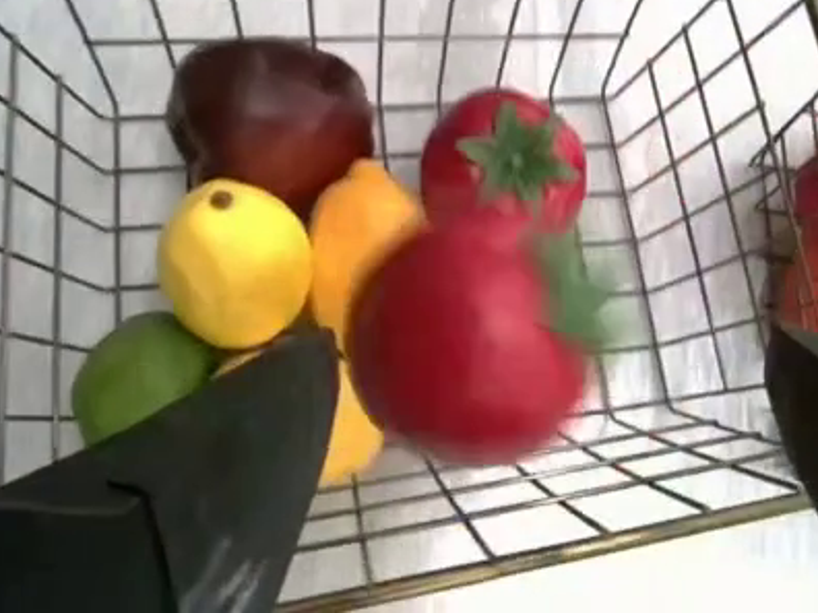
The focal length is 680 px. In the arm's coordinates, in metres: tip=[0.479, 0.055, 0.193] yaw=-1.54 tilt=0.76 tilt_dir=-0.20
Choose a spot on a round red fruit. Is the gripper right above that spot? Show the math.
Round red fruit: pixel (463, 335)
Where the gripper would land: (517, 384)
Error right in the picture ~ -0.011 m
Error up in the picture ~ 0.008 m
Picture right, in the arm's axes = (cos(yaw), sin(yaw)) = (cos(-1.54), sin(-1.54)) = (0.031, -1.000)
Picture up, in the arm's axes = (-sin(yaw), cos(yaw)) = (1.000, 0.031)
Move = error right * picture right + error up * picture up = -0.011 * (0.031, -1.000) + 0.008 * (1.000, 0.031) = (0.008, 0.011) m
Goal = tip + move = (0.479, 0.055) + (0.008, 0.011) = (0.487, 0.066) m
Distance to move = sqrt(0.008**2 + 0.011**2) = 0.014 m
Lined up (within 0.02 m)? 0.014 < 0.02, so yes
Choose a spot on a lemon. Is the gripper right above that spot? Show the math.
Lemon: pixel (236, 263)
Where the gripper would land: (517, 384)
Error right in the picture ~ -0.070 m
Error up in the picture ~ 0.050 m
Picture right, in the arm's axes = (cos(yaw), sin(yaw)) = (cos(-1.54), sin(-1.54)) = (0.031, -1.000)
Picture up, in the arm's axes = (-sin(yaw), cos(yaw)) = (1.000, 0.031)
Move = error right * picture right + error up * picture up = -0.070 * (0.031, -1.000) + 0.050 * (1.000, 0.031) = (0.048, 0.072) m
Goal = tip + move = (0.479, 0.055) + (0.048, 0.072) = (0.527, 0.127) m
Distance to move = sqrt(0.048**2 + 0.072**2) = 0.087 m
Lined up (within 0.02 m)? 0.087 >= 0.02, so no
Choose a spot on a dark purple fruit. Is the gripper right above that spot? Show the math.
Dark purple fruit: pixel (267, 118)
Where the gripper would land: (517, 384)
Error right in the picture ~ -0.069 m
Error up in the picture ~ 0.109 m
Picture right, in the arm's axes = (cos(yaw), sin(yaw)) = (cos(-1.54), sin(-1.54)) = (0.031, -1.000)
Picture up, in the arm's axes = (-sin(yaw), cos(yaw)) = (1.000, 0.031)
Move = error right * picture right + error up * picture up = -0.069 * (0.031, -1.000) + 0.109 * (1.000, 0.031) = (0.107, 0.072) m
Goal = tip + move = (0.479, 0.055) + (0.107, 0.072) = (0.586, 0.127) m
Distance to move = sqrt(0.107**2 + 0.072**2) = 0.129 m
Lined up (within 0.02 m)? 0.129 >= 0.02, so no
